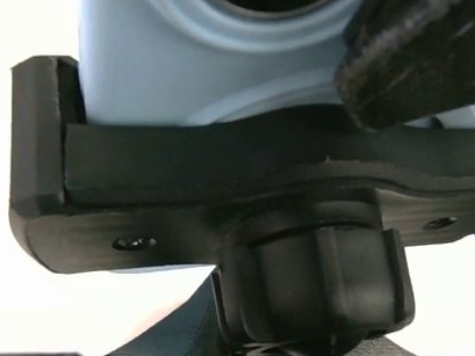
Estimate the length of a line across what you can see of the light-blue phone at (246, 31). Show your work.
Real size ~ 3.2 cm
Opposite edges: (79, 31), (342, 31)
Apparent size = 342 - 79 = 263 px
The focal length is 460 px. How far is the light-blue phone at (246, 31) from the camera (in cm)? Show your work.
Depth = focal length * real size / apparent size = 460 * 3.2 / 263 = 5.6 cm
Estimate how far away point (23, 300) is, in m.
0.252
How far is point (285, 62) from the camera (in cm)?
6.1
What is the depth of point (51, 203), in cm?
6.2
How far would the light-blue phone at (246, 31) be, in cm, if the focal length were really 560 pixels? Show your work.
Depth = focal length * real size / apparent size = 560 * 3.2 / 263 = 6.8 cm
